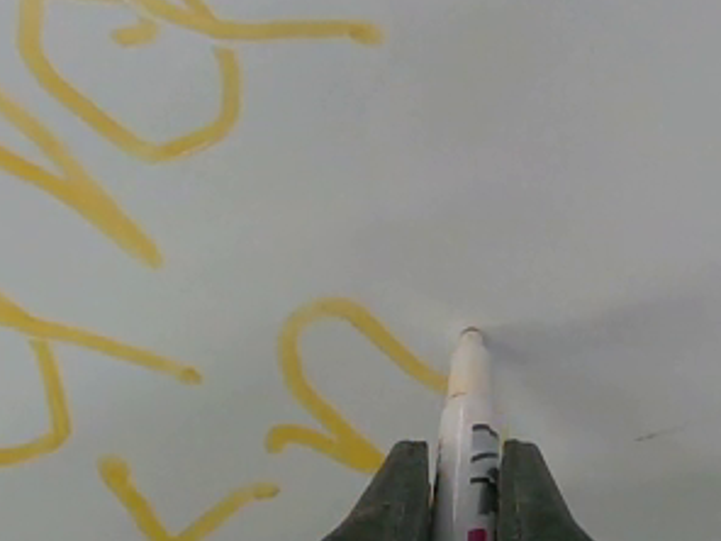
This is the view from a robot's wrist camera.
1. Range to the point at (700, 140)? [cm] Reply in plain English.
The distance between the lens and the point at (700, 140) is 17.9 cm.
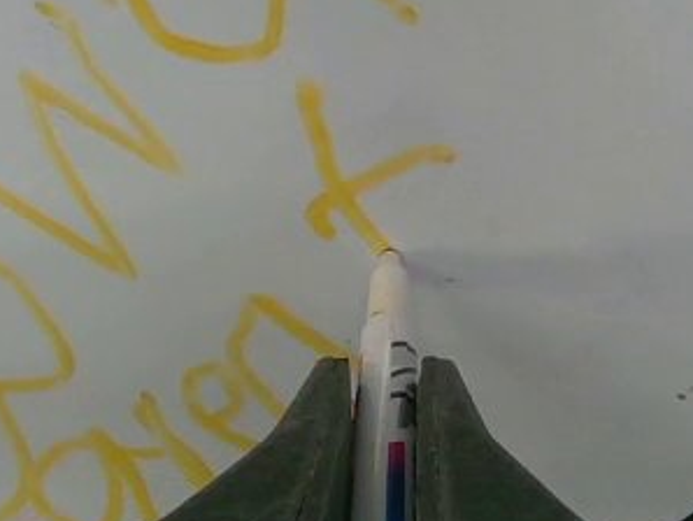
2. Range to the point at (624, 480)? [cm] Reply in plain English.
The distance between the lens and the point at (624, 480) is 21.5 cm.
